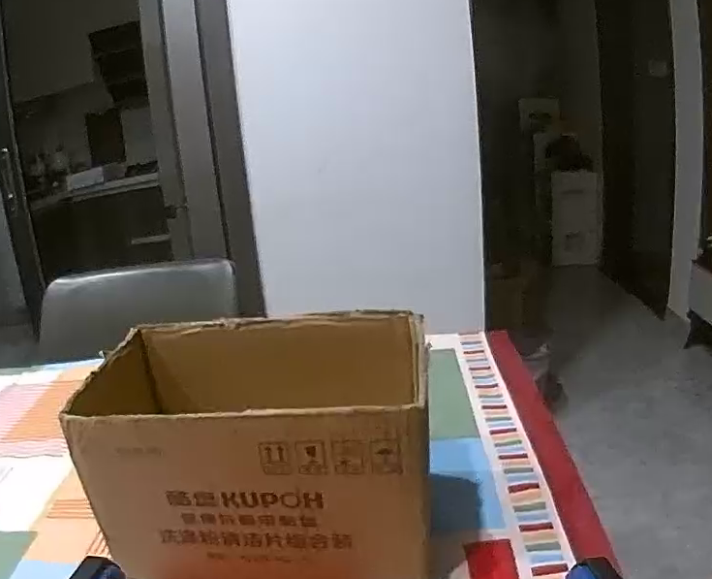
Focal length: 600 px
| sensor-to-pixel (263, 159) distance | 1.5 metres. |
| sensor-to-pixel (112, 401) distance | 0.4 metres. |
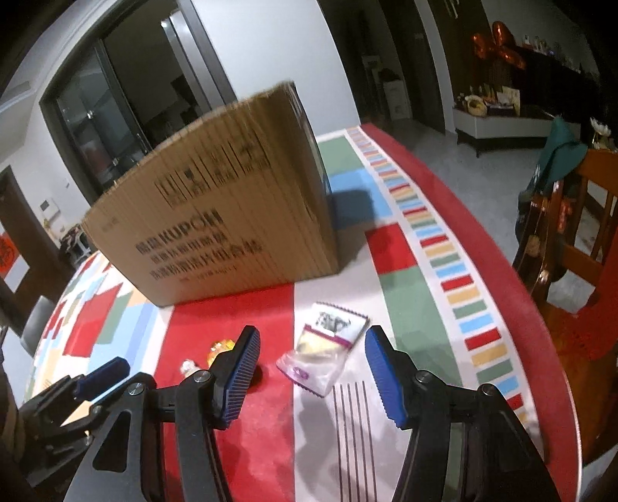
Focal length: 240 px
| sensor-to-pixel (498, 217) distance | 1.1 metres. |
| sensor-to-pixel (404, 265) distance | 0.2 metres. |
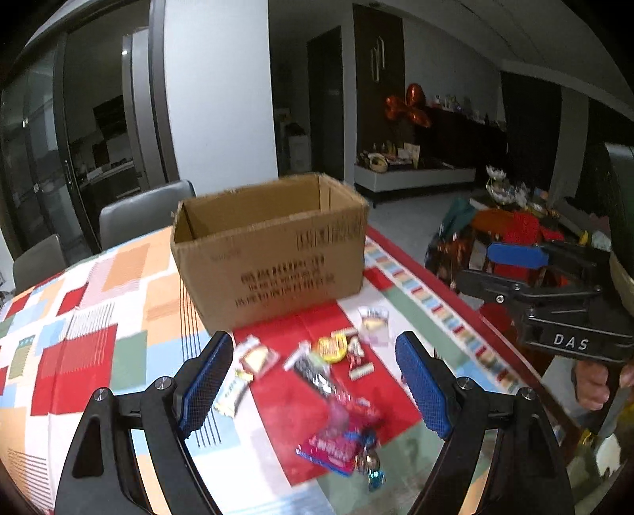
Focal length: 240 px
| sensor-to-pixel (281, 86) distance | 3.0 metres. |
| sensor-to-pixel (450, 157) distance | 2.7 metres. |
